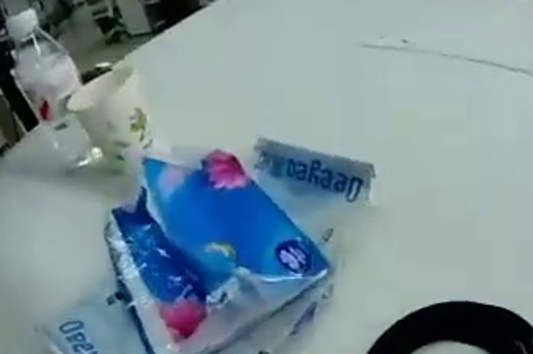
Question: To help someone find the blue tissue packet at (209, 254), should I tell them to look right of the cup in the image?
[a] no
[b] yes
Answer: b

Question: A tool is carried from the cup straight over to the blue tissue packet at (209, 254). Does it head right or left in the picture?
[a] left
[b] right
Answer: b

